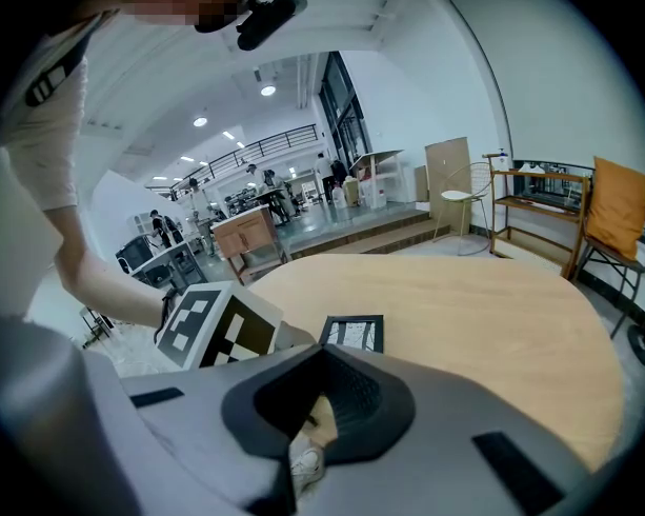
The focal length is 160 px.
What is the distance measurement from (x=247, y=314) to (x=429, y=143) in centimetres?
237.9

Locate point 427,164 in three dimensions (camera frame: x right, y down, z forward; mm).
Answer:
(1311, -1181, 1620)

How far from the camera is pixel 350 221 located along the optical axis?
2.04 m

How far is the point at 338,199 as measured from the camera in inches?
130.47

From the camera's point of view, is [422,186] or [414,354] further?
[422,186]

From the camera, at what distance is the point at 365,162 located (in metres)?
2.24

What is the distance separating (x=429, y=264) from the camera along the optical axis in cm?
39.7

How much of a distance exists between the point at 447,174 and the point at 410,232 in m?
0.81

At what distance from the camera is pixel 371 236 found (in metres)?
1.78

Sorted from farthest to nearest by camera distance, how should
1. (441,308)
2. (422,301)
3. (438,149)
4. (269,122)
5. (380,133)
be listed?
1. (269,122)
2. (380,133)
3. (438,149)
4. (422,301)
5. (441,308)

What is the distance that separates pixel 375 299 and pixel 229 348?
327mm

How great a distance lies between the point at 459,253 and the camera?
3.731 feet

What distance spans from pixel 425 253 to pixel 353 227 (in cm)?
90.8

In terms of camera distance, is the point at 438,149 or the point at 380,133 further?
the point at 380,133

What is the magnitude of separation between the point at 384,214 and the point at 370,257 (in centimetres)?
176.2

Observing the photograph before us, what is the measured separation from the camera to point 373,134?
2527mm

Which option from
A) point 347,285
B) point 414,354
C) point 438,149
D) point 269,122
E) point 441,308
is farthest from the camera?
point 269,122

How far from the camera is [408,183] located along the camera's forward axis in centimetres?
202.7

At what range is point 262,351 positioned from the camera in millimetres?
97

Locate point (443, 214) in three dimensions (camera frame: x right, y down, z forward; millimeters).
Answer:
(1450, -538, 1606)

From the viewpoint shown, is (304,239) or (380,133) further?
(380,133)

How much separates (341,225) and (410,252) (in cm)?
94.6

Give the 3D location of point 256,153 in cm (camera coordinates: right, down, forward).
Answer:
(-218.4, -348.3, 452.4)
